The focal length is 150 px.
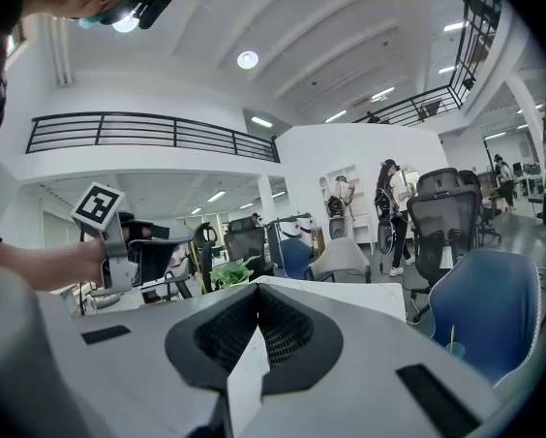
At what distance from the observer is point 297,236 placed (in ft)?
9.883

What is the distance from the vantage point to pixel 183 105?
2.555 meters

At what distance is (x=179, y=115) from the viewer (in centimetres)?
249.7

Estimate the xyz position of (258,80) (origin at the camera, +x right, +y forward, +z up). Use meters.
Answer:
(-0.409, 3.990, 4.903)

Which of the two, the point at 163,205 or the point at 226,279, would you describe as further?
the point at 163,205

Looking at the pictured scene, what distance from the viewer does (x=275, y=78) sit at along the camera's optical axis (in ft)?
13.020

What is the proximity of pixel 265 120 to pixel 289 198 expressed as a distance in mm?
3366

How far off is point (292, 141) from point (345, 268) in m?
3.807

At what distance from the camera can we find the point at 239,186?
4.803 m

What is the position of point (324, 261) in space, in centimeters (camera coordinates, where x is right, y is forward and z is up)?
(45.3, 123.0, -36.7)

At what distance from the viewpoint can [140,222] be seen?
0.164 m

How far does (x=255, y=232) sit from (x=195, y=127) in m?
2.880

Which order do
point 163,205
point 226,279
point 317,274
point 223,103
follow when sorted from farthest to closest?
point 163,205
point 223,103
point 317,274
point 226,279

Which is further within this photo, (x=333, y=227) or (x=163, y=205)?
(x=163, y=205)

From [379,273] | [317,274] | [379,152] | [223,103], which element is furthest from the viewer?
[223,103]

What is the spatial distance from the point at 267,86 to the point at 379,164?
15.707 feet

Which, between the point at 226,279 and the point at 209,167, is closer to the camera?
the point at 226,279

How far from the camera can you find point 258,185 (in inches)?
147.24

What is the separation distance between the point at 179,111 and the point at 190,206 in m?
3.796

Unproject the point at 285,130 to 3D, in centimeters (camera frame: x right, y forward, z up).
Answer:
(56.8, 571.9, 381.0)

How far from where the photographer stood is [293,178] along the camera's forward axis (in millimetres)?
3950

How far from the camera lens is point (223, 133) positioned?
10.566 feet

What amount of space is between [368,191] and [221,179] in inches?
144.32
